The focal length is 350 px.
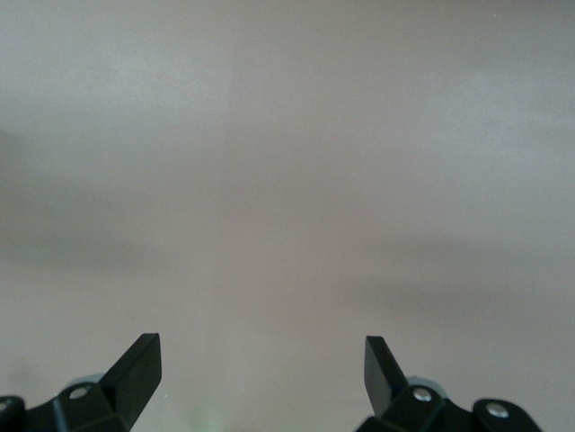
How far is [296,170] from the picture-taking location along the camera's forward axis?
53.9 cm

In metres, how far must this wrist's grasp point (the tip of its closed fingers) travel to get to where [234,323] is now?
0.452

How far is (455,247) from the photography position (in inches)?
21.71

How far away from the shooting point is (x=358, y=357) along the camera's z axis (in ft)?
1.950

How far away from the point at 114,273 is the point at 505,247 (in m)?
0.640

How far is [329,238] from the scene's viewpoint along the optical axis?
55.7 centimetres

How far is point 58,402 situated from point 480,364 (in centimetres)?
65.5

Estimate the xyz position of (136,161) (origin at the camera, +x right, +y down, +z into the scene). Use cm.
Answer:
(-24.2, -8.8, 54.5)

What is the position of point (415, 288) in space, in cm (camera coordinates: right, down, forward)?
(20.6, 11.6, 56.7)

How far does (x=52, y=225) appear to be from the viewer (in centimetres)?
57.0

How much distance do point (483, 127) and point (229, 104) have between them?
38.3cm

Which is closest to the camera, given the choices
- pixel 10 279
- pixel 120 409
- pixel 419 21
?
pixel 120 409

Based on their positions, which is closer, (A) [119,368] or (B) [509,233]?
(A) [119,368]

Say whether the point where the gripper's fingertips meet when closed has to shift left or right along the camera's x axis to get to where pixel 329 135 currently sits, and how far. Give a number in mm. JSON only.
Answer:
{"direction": "right", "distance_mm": 71}

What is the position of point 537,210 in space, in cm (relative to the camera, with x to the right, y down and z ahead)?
(38.5, -1.1, 53.5)

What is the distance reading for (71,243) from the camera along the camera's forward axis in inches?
22.65

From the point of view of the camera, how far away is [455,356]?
0.587 meters

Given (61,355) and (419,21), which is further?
(61,355)

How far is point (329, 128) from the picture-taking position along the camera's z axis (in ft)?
1.721

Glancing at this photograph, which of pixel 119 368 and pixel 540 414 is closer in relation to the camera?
pixel 119 368

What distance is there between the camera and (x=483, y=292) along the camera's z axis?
0.564 meters

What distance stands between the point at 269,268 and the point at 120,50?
1.320ft

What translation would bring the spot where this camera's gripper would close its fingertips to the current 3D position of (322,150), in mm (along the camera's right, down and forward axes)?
(61, -161, 368)

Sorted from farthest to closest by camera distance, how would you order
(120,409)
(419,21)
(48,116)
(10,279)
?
(10,279), (48,116), (419,21), (120,409)

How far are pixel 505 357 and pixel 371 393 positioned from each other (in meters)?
0.581

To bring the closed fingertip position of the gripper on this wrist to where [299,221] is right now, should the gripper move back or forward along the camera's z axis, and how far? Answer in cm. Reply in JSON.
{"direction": "forward", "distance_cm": 39.0}

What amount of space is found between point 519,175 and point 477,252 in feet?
0.434
